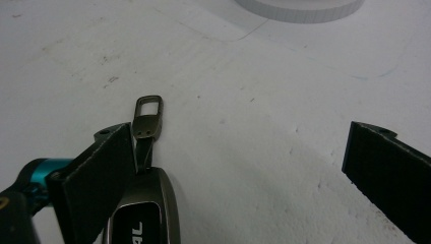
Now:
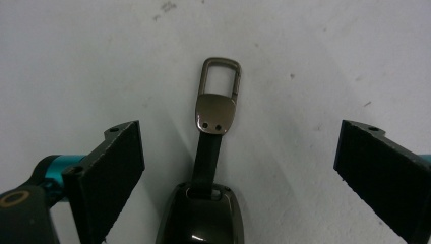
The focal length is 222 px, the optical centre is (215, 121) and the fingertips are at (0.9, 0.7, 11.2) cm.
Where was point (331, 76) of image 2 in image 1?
[225, 91]
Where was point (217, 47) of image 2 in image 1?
[146, 92]
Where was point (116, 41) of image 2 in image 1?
[77, 104]
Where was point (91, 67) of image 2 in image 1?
[59, 123]
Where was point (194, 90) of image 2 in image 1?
[132, 118]
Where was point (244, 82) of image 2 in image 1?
[167, 107]
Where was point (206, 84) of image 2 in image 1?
[140, 113]
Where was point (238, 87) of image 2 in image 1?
[161, 109]
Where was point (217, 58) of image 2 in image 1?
[145, 96]
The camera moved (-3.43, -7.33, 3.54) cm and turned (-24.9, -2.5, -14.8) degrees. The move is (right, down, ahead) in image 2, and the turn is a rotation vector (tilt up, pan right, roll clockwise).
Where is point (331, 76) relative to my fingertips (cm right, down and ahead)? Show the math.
Match in image 1: (225, 91)
Lens distortion: small
Corrected for the turn = (225, 91) rotated by (24.9, 2.5, 14.8) degrees = (260, -14)
Disparity in y = -14 − 76 = -90 px
Pixels from centre = -14 − 121 = -135 px
Depth = (focal length × move down − pixels from centre × move ahead) ÷ disparity = (222 × (-7.33) − (-135) × 3.54) ÷ (-90) = (-1627.26 − (-477.9)) ÷ (-90) = -1149.36 ÷ (-90) = 12.8 cm
Right of the camera = (x − centre x) × depth ÷ focal length = (331 − 215) × 12.8 ÷ 222 = 6.7 cm
Down from the camera = (y − centre y) × depth ÷ focal length = (76 − 121) × 12.8 ÷ 222 = -2.6 cm
Offset = (right, down, depth) − fingertips = (6.7, -2.6, 12.8) − (0.9, 0.7, 11.2) = (5.8, -3.3, 1.6) cm
Between the fingers? no
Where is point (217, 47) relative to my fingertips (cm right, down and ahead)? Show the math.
Match in image 1: (146, 92)
Lens distortion: small
Corrected for the turn = (146, 92) rotated by (24.9, 2.5, 14.8) degrees = (170, -37)
Disparity in y = -37 − 47 = -84 px
Pixels from centre = -37 − 121 = -158 px
Depth = (focal length × move down − pixels from centre × move ahead) ÷ disparity = (222 × (-7.33) − (-158) × 3.54) ÷ (-84) = (-1627.26 − (-559.32)) ÷ (-84) = -1067.94 ÷ (-84) = 12.7 cm
Right of the camera = (x − centre x) × depth ÷ focal length = (217 − 215) × 12.7 ÷ 222 = 0.1 cm
Down from the camera = (y − centre y) × depth ÷ focal length = (47 − 121) × 12.7 ÷ 222 = -4.2 cm
Offset = (right, down, depth) − fingertips = (0.1, -4.2, 12.7) − (0.9, 0.7, 11.2) = (-0.8, -4.9, 1.5) cm
Between the fingers? no
